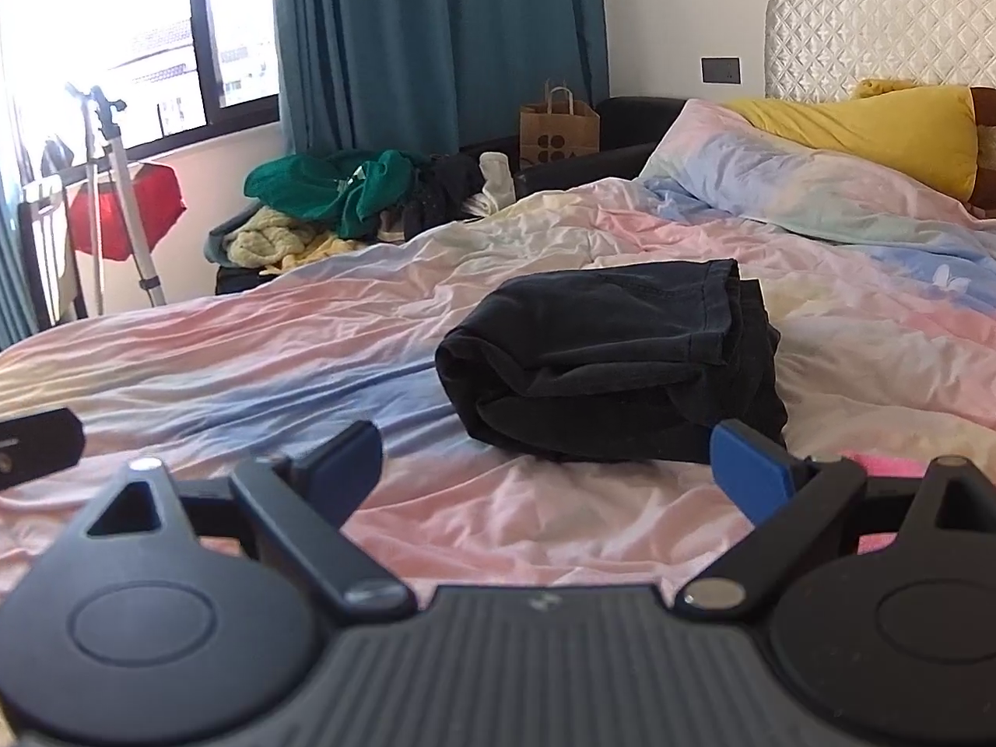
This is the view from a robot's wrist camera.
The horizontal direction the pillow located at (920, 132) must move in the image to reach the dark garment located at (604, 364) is left.
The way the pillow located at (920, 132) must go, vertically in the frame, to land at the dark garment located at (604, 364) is down.
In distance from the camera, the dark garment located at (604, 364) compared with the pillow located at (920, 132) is closer.
